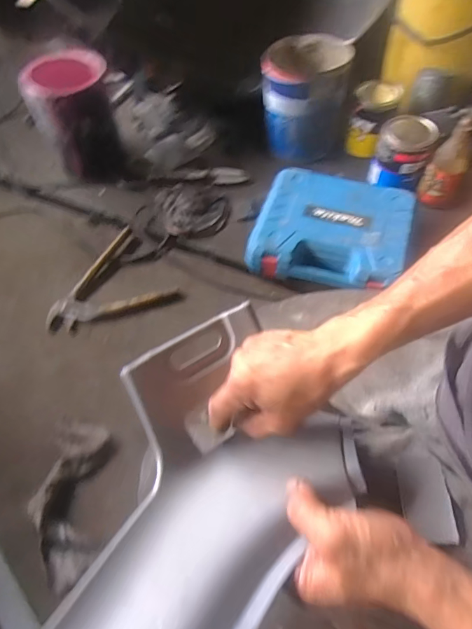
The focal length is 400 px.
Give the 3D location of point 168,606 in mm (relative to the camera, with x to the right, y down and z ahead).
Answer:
(-42, 180, 246)

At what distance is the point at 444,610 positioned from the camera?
245mm

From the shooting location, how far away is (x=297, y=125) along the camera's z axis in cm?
85.3

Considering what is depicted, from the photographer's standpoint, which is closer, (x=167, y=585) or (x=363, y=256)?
(x=167, y=585)

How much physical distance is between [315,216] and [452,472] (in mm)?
511

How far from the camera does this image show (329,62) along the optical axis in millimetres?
837

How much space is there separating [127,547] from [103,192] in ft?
2.66

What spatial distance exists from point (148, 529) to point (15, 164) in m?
0.97

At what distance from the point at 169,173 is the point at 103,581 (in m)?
0.81

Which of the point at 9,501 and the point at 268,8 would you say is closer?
the point at 9,501

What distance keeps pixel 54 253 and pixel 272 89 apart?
56.1 centimetres

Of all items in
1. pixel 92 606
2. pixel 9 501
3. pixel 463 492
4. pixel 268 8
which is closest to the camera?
pixel 92 606

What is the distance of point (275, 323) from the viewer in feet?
1.88

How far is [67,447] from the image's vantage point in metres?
0.61

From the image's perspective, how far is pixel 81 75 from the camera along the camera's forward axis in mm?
798

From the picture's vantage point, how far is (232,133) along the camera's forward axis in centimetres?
101.9

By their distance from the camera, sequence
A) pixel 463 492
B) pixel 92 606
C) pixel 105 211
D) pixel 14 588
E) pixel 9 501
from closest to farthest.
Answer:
pixel 92 606 < pixel 463 492 < pixel 14 588 < pixel 9 501 < pixel 105 211

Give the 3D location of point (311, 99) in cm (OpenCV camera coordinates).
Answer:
(15.0, -42.8, 79.2)

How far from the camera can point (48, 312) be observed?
2.447ft

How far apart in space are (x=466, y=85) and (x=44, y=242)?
959 millimetres

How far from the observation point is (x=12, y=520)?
56.4cm

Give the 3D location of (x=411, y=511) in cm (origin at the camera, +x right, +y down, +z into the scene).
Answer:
(14.4, 16.1, 32.5)

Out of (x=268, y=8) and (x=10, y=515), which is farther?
(x=268, y=8)
